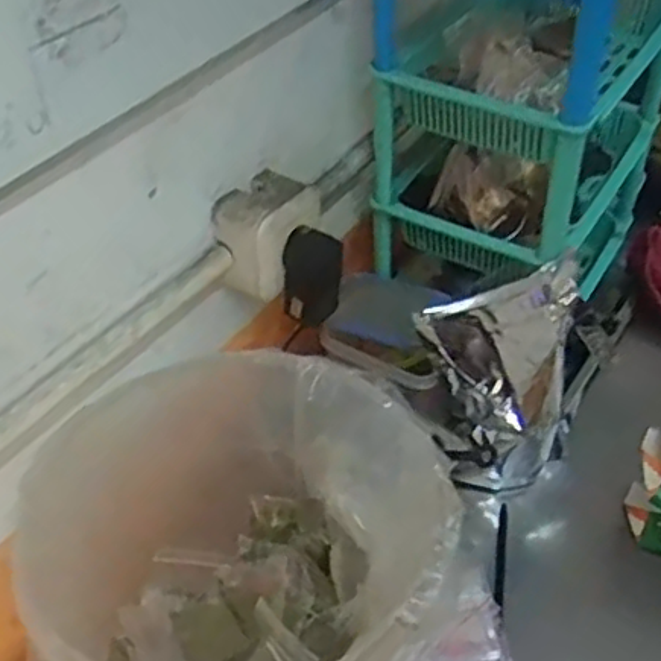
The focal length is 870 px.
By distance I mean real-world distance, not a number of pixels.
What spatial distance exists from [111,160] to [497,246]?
1.170ft

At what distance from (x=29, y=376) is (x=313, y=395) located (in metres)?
0.193

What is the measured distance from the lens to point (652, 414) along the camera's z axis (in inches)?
40.73

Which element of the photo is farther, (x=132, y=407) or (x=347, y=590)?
(x=347, y=590)

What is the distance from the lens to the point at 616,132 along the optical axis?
914 mm

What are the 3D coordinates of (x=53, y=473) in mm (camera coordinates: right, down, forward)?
(-184, 96, 594)

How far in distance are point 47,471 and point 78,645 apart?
0.138m

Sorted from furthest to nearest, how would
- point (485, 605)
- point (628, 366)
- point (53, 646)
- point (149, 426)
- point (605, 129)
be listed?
point (628, 366), point (605, 129), point (485, 605), point (149, 426), point (53, 646)

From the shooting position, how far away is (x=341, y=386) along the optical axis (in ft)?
2.042

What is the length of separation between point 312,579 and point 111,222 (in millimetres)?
317

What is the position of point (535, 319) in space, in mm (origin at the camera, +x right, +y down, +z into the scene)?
(186, -10, 779)

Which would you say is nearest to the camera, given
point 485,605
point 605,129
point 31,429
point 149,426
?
point 31,429

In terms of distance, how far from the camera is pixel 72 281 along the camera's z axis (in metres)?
0.605

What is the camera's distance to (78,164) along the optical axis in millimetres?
564

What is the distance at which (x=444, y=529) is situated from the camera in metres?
0.529

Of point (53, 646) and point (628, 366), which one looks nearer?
point (53, 646)

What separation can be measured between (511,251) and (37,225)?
40.6 cm

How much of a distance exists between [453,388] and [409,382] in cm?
4.1

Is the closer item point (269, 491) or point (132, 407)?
point (132, 407)

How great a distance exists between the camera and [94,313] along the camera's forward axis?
0.633m

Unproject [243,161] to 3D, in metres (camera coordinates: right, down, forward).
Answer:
(-0.068, -0.134, 0.711)

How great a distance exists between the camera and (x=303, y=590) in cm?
68.9

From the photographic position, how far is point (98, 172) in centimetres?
57.9
